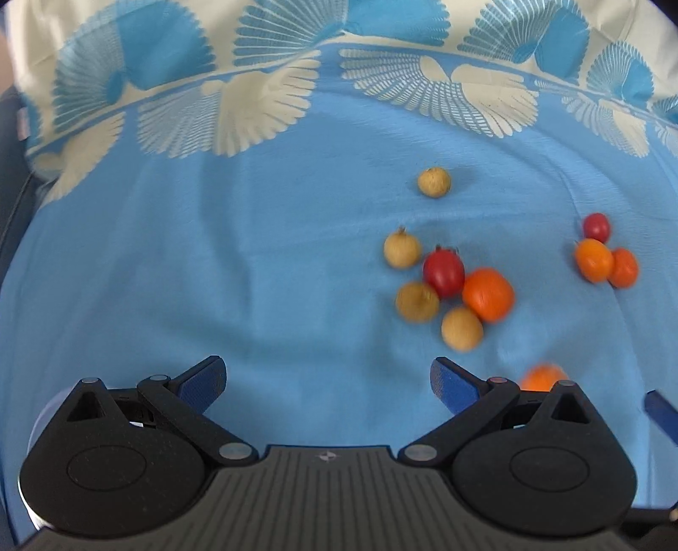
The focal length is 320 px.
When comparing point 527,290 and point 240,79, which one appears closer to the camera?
point 527,290

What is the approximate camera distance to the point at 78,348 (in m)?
0.20

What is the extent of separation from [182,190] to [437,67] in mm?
329

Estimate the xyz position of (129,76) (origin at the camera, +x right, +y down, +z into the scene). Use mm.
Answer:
(-271, -280, 291)

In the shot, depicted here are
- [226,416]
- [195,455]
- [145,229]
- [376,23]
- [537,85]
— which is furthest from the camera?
[537,85]

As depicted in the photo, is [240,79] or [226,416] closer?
[226,416]

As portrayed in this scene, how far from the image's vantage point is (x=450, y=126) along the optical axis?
27.2 cm

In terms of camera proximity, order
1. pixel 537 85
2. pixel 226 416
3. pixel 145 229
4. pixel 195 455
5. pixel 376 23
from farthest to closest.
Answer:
pixel 537 85 > pixel 376 23 > pixel 145 229 > pixel 226 416 > pixel 195 455

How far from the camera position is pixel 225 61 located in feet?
1.02

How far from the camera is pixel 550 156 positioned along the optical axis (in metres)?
0.26

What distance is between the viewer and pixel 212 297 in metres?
0.22

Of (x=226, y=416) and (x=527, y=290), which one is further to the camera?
(x=527, y=290)

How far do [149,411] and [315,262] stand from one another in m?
0.16

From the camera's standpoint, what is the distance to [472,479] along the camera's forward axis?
49 mm

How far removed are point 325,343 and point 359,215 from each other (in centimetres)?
10.2

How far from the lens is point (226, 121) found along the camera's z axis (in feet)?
0.94

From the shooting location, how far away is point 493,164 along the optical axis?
0.26m

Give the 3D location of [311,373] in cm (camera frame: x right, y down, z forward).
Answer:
(-1.2, 5.6, 19.3)

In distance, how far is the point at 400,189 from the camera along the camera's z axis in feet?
0.81

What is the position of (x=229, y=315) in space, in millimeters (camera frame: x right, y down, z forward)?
(-71, 22, 214)

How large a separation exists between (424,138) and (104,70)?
422 mm

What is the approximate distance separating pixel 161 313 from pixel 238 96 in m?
0.25

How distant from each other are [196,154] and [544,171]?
0.35 meters
